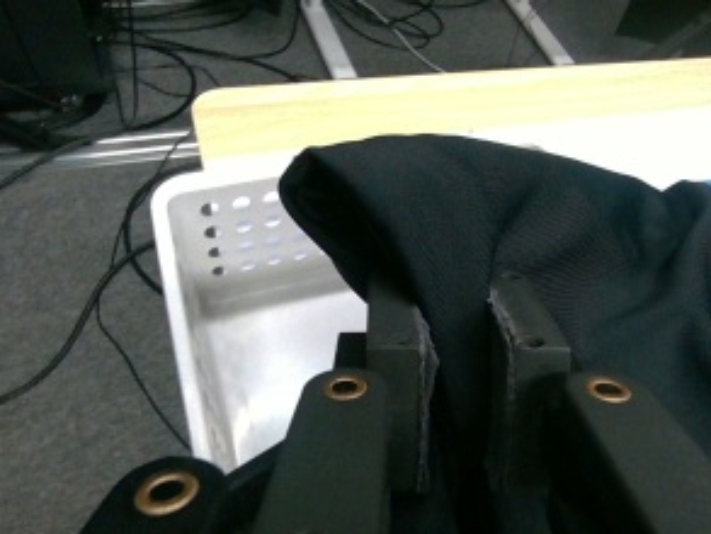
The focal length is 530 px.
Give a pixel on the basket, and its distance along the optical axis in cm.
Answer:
(248, 307), 30.4 cm

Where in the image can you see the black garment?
(636, 285)

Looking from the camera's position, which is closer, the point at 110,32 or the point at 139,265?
the point at 139,265

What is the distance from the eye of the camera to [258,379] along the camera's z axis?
0.281m

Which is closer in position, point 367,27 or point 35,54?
point 35,54

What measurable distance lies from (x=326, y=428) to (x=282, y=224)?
22.2cm

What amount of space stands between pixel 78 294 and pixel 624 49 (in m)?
1.817

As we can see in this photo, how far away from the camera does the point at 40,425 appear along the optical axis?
90.8cm

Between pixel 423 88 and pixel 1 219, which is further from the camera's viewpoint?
pixel 1 219

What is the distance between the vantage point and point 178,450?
90.8 centimetres

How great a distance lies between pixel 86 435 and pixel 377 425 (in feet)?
3.250

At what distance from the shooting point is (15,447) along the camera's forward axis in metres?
0.886

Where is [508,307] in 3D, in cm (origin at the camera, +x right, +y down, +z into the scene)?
(2.5, 0.6, 8.3)

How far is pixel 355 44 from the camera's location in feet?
5.172

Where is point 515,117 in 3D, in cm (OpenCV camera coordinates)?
(14.4, -13.4, 46.1)

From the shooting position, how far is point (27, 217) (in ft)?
3.722

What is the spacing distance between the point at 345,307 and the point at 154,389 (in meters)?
0.765

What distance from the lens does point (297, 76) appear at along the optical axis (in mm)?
1472

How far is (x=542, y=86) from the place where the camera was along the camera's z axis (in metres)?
0.493
